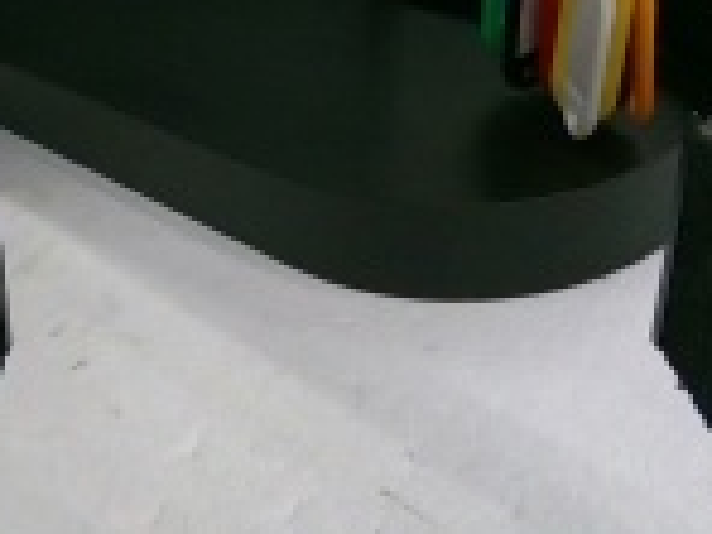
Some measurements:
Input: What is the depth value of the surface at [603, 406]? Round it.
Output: The camera is 9 inches from the surface at [603, 406].
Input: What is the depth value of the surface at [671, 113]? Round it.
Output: The camera is 12 inches from the surface at [671, 113].
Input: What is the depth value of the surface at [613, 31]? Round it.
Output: The camera is 11 inches from the surface at [613, 31].
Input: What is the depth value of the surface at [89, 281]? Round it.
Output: The camera is 11 inches from the surface at [89, 281].
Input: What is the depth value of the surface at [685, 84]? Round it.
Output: The camera is 13 inches from the surface at [685, 84].
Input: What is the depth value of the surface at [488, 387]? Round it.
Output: The camera is 9 inches from the surface at [488, 387].
